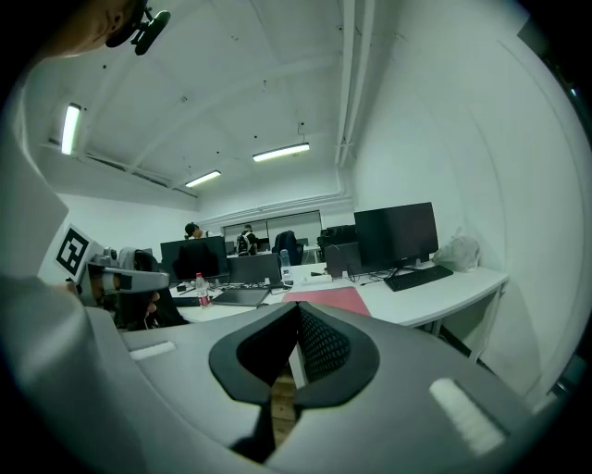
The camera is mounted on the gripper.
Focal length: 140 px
### How far from the camera would you say the mat @ (328, 298) is? No need to be exact.
715 mm.

### Which is farther from the spot the photo was taken from, the spot at pixel (400, 319) or the spot at pixel (412, 193)?
The spot at pixel (412, 193).

### What is the depth value of the spot at pixel (292, 211)? No need to be exact.
4241 mm.

### Let me check the distance from the spot at pixel (223, 267) to the mat @ (328, 298). No need to be exact.
897 mm.

